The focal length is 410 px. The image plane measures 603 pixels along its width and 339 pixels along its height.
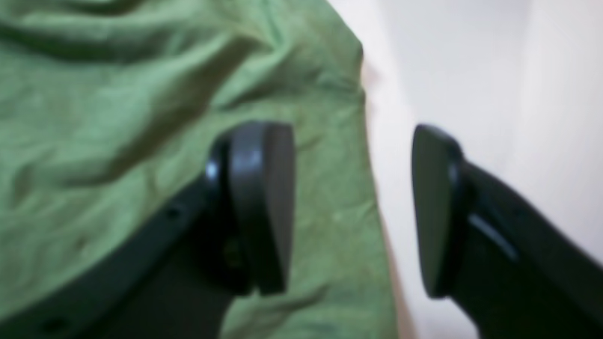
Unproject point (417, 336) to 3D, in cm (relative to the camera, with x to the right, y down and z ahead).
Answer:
(6.3, 9.1, 21.3)

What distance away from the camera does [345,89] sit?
0.801 feet

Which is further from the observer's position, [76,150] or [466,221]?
[76,150]

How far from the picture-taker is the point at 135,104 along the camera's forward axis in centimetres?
22.0

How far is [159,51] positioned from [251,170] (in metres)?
0.17

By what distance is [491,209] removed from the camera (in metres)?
0.08

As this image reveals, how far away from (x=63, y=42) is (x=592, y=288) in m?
0.24

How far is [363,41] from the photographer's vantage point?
26.8 centimetres

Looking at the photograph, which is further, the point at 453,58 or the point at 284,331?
the point at 453,58

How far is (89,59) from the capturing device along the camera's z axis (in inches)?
8.80

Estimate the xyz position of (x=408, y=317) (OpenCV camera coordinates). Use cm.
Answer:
(5.9, 8.1, 21.6)

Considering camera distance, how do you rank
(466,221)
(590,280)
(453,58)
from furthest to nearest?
1. (453,58)
2. (466,221)
3. (590,280)

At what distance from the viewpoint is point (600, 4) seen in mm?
340

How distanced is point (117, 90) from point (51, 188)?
0.06m

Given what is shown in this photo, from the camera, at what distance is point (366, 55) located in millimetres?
265

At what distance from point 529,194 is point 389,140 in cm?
10.5

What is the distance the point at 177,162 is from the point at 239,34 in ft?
0.26

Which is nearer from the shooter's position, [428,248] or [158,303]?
[158,303]

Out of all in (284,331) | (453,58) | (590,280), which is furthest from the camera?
(453,58)

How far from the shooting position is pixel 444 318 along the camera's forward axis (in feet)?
0.72

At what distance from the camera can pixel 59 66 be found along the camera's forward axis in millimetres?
220

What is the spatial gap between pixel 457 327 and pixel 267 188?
18.3 centimetres

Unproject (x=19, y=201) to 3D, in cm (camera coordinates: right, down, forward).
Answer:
(-12.4, 1.5, 19.7)
